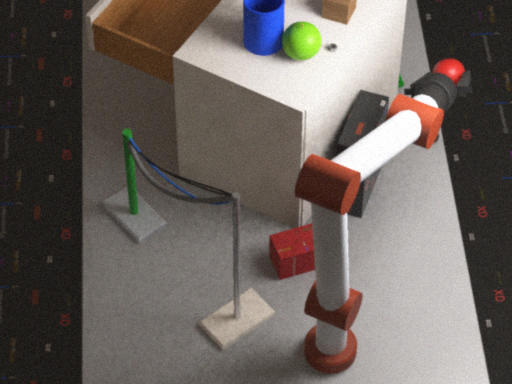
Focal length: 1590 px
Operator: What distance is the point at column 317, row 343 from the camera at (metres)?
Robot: 3.0 m
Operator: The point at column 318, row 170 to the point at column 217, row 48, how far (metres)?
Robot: 0.6 m
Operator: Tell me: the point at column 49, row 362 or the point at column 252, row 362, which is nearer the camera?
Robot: The point at column 252, row 362
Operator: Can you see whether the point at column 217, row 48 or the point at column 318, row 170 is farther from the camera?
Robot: The point at column 217, row 48
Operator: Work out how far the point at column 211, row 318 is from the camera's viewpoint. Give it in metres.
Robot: 3.1 m
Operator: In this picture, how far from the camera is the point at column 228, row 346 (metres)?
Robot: 3.0 m
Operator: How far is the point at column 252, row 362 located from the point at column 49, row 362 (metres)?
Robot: 0.9 m
